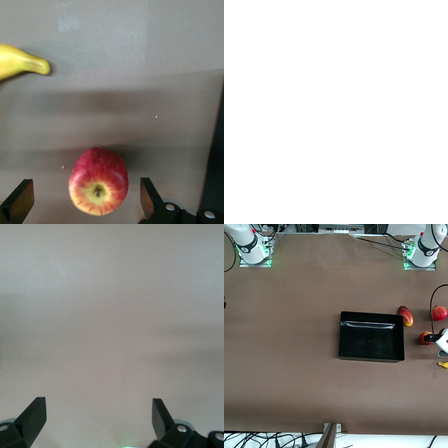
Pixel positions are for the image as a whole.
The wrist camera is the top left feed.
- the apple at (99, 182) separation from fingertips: 2.9 centimeters
